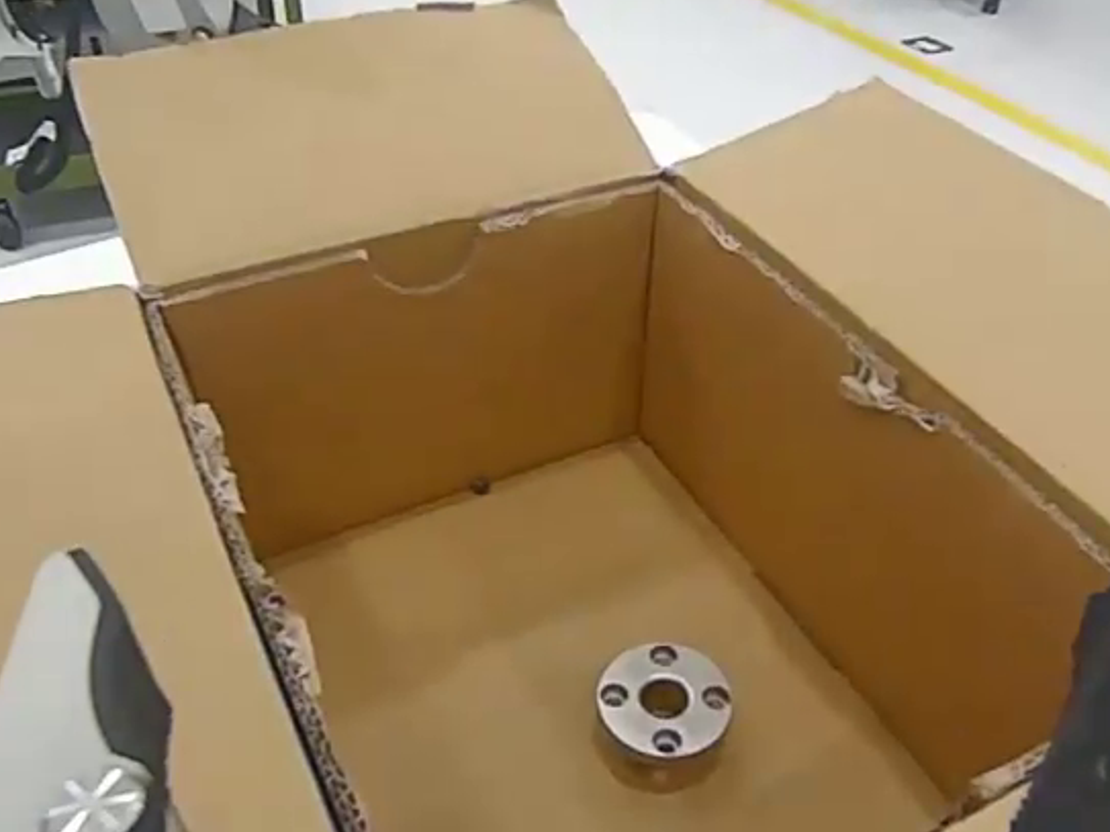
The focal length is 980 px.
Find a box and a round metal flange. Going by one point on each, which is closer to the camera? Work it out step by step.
Box: pixel (458, 405), depth ~ 46.9 cm
Round metal flange: pixel (667, 704), depth ~ 41.1 cm
Compare the depths: 41.1 < 46.9
Answer: round metal flange
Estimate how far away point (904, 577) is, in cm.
38.0
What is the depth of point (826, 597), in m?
0.434
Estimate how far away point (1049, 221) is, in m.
0.385
